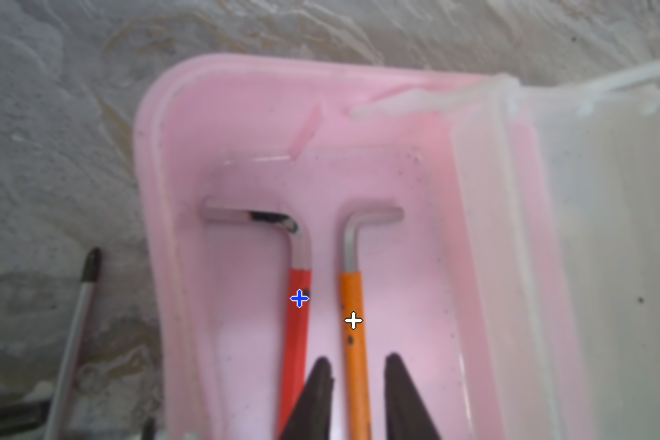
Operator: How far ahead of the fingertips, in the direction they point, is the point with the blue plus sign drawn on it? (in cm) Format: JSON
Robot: {"result_cm": 4.6}
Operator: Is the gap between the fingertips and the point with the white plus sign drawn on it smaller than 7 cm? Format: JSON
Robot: {"result": true}
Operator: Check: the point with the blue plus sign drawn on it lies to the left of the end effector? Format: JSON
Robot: {"result": true}
